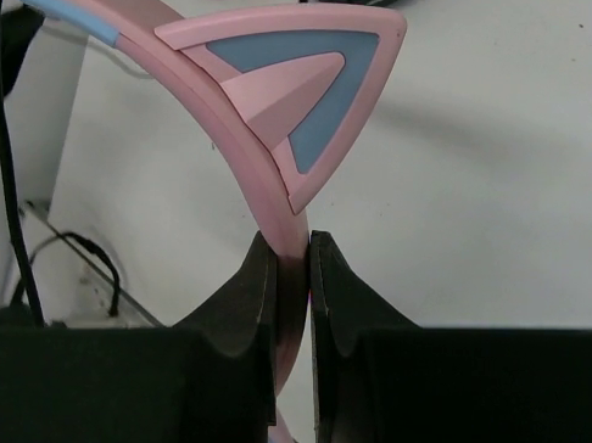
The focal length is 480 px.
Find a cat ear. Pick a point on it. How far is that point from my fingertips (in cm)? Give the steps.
Where the fingertips would meet: pixel (295, 237), depth ≈ 14.9 cm
Cat ear: pixel (302, 69), depth ≈ 10.6 cm
Forward = object depth - fingertip depth = 10.6 - 14.9 = -4.3 cm
Right of the fingertips ≈ 0.2 cm
Down from the fingertips ≈ -4.3 cm
Total distance = √(forward² + right² + down²) = √((-4.3)² + 0.2² + (-4.3)²) = 6.1 cm
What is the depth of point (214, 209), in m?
0.542
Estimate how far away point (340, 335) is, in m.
0.071
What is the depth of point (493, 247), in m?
0.364
